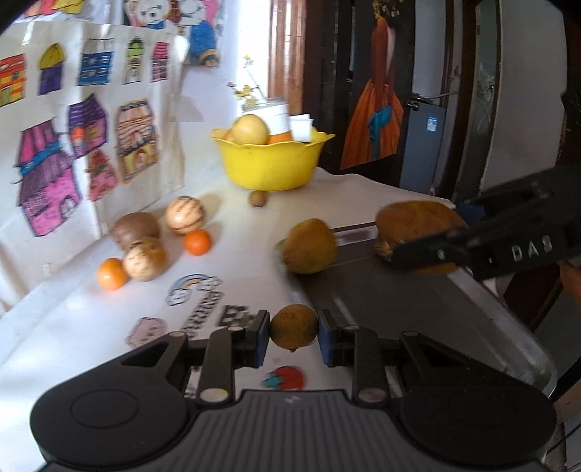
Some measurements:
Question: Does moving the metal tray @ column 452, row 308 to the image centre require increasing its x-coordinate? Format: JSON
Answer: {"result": "no"}

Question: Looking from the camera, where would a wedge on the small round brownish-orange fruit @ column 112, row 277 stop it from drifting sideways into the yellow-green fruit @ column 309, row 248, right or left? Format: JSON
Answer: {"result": "right"}

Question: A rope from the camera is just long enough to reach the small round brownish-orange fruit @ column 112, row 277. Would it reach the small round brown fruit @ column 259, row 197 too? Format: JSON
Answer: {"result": "no"}

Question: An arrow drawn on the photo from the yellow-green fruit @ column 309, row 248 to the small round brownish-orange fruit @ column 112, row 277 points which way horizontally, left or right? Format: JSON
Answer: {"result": "left"}

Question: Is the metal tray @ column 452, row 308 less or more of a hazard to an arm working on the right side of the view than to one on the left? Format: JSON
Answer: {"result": "more"}

